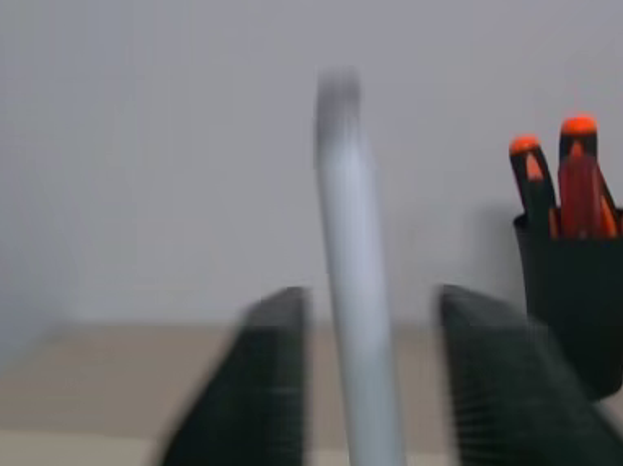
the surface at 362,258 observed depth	91 millimeters
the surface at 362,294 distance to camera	91 millimeters
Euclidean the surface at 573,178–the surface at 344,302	357 millimeters
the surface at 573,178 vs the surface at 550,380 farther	the surface at 573,178
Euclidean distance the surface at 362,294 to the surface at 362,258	5 millimeters
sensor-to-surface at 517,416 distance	66 millimeters
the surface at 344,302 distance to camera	91 millimeters
